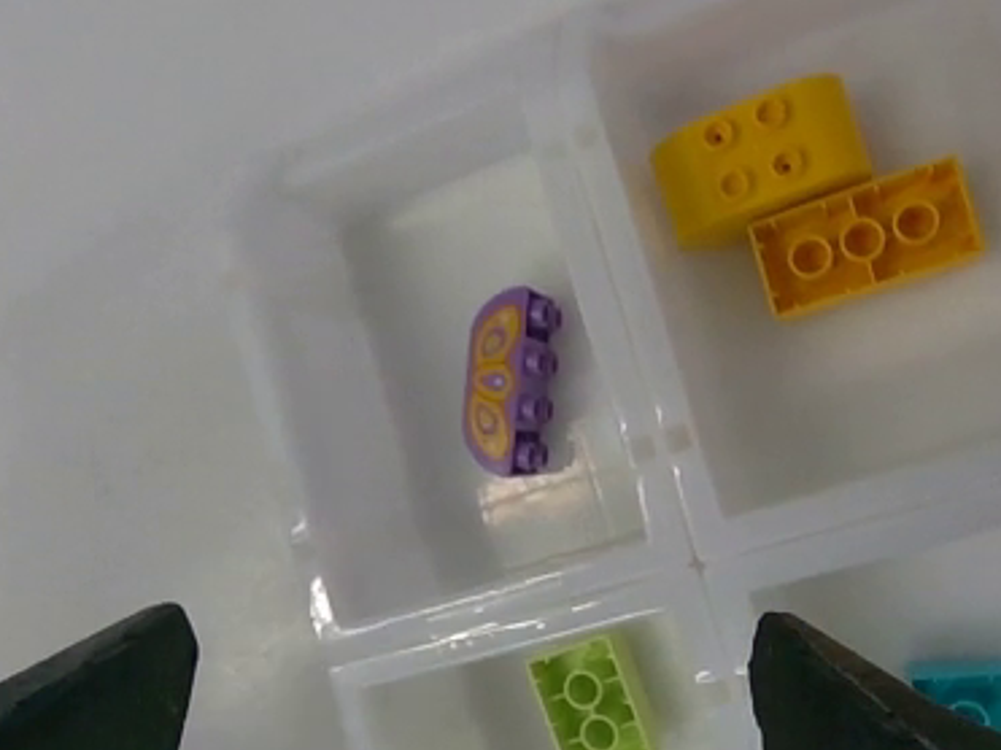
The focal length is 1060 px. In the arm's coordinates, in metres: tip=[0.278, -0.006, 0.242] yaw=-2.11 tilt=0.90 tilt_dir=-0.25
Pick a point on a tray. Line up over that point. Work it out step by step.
Tray: pixel (686, 570)
Where the gripper would land: (679, 560)
Error right in the image: about 0.002 m
Error up in the image: about -0.003 m
Image right, in the arm's axes = (cos(yaw), sin(yaw)) = (cos(-2.11), sin(-2.11)) = (-0.513, -0.858)
Image up, in the arm's axes = (-sin(yaw), cos(yaw)) = (0.858, -0.513)
Move = error right * image right + error up * image up = 0.002 * (-0.513, -0.858) + (-0.003) * (0.858, -0.513) = (-0.004, 0.000) m
Target = tip + move = (0.278, -0.006) + (-0.004, 0.000) = (0.274, -0.006) m
Length of the move = sqrt((-0.004)^2 + 0.000^2) = 0.004 m
Lined up to begin with (within 0.02 m)? 0.004 < 0.02, so yes
